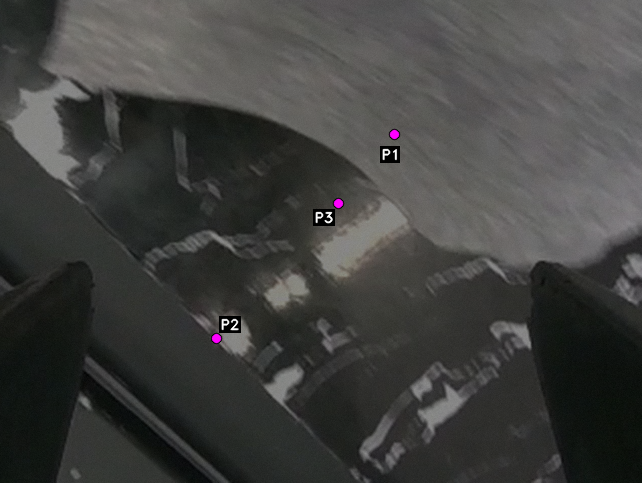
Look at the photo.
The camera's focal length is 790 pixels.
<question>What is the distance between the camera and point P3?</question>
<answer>235 millimetres</answer>
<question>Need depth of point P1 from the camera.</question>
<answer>203 millimetres</answer>
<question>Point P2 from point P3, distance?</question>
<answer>57 millimetres</answer>
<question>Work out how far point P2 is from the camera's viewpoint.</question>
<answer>248 millimetres</answer>
